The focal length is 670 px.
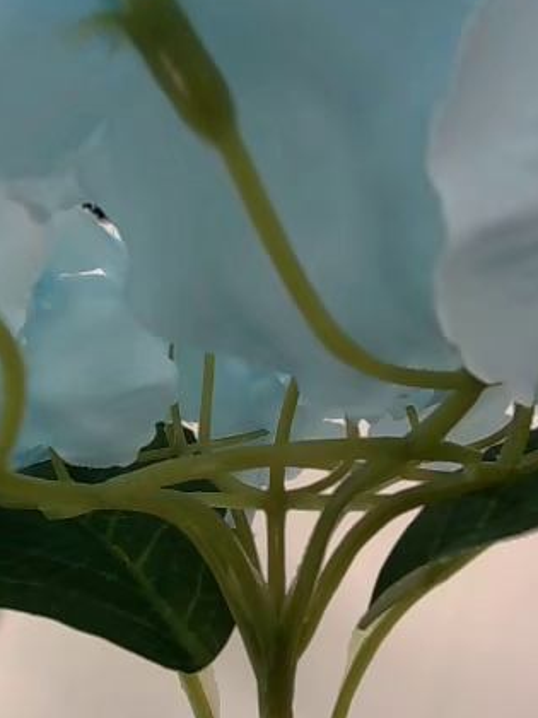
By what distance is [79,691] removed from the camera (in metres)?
0.515

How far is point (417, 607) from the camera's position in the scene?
0.379 metres

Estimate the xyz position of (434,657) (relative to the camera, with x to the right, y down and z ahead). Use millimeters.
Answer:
(93, 167, 361)

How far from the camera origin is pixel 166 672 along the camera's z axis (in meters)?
0.469

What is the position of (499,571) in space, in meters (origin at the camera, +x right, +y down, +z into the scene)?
(0.127, 0.117, 0.361)

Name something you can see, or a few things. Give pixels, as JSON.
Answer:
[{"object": "petals", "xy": [289, 130]}]

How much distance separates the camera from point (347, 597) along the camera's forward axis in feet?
1.339

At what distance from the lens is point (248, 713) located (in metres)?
0.415

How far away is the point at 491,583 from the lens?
1.182 feet

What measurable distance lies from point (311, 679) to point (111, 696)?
0.605ft

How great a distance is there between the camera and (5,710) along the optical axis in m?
0.560

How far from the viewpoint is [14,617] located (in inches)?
23.89
